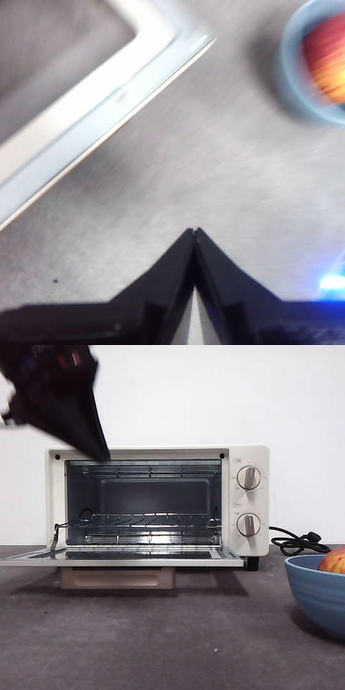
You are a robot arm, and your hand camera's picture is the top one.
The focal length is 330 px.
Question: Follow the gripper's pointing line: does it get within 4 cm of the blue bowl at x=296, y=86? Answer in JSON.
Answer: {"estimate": false}

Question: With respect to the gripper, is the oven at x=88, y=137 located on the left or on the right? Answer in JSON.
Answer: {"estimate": "left"}

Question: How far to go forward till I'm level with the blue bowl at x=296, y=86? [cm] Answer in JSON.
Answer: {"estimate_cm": 18.7}

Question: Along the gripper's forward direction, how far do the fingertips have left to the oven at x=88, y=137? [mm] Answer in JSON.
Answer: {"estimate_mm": 123}

